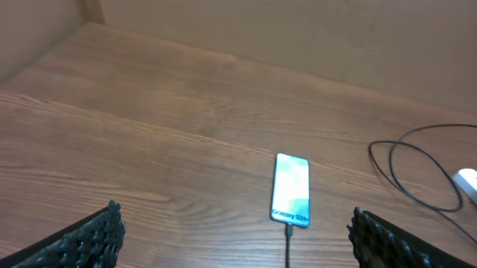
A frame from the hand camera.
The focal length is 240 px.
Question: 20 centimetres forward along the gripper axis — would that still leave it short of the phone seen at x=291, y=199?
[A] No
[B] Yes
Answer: B

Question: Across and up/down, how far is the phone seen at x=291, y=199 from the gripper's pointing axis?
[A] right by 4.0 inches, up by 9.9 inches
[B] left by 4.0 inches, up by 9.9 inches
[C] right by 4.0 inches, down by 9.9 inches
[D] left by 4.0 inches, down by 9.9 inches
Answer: C

